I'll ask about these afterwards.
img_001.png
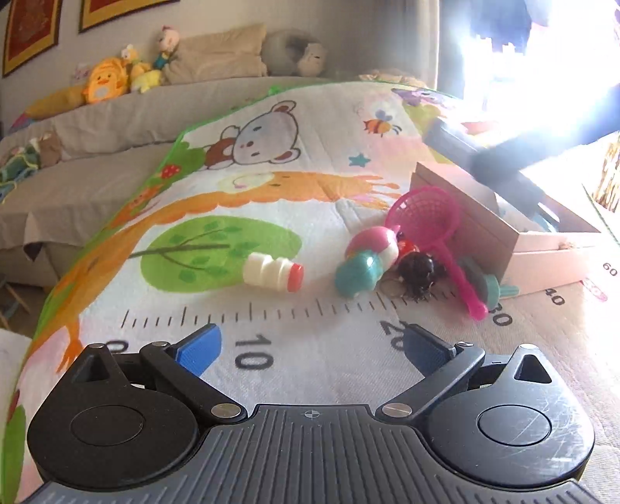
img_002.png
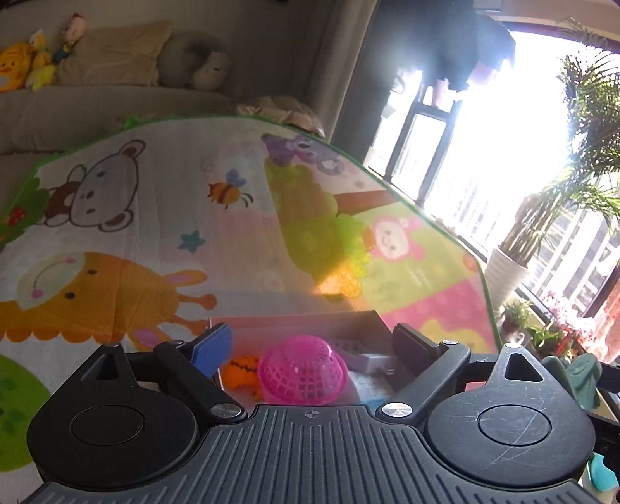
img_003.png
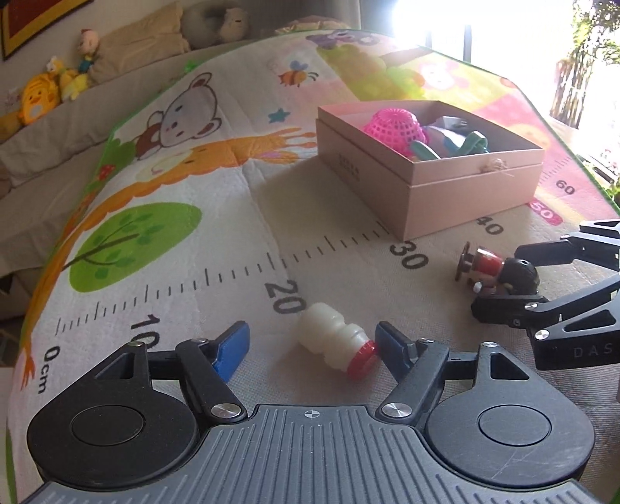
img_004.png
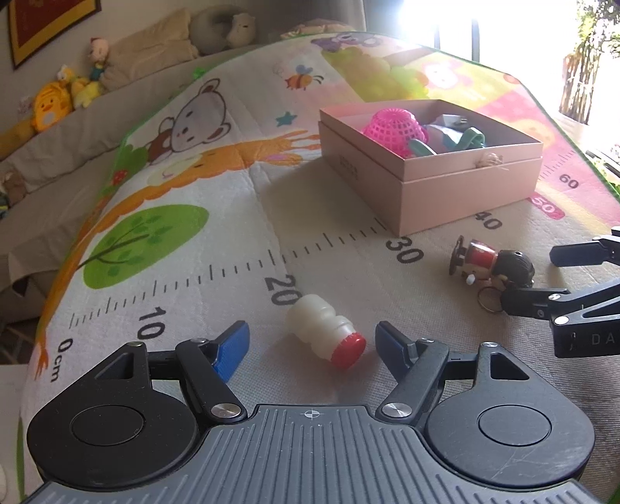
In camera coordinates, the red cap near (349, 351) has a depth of 142 millimetres.
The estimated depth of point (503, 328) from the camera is 153 millimetres.
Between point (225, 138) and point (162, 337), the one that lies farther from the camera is point (225, 138).
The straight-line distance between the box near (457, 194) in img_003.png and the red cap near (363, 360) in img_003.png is 161 millimetres.
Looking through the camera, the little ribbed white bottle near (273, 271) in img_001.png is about 209 millimetres away.
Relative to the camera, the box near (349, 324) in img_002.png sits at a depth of 323 millimetres.
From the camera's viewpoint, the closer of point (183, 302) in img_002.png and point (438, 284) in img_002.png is point (183, 302) in img_002.png.
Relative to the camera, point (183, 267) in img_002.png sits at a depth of 408 millimetres.
